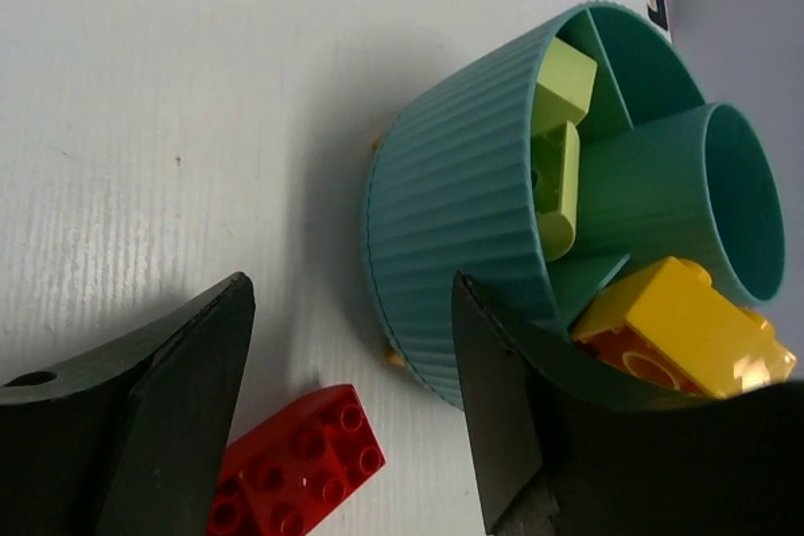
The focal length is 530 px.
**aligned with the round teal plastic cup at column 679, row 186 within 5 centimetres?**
no

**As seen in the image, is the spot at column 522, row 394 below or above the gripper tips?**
below

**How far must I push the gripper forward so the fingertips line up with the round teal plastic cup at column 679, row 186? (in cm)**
1.7

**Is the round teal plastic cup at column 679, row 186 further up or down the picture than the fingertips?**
up

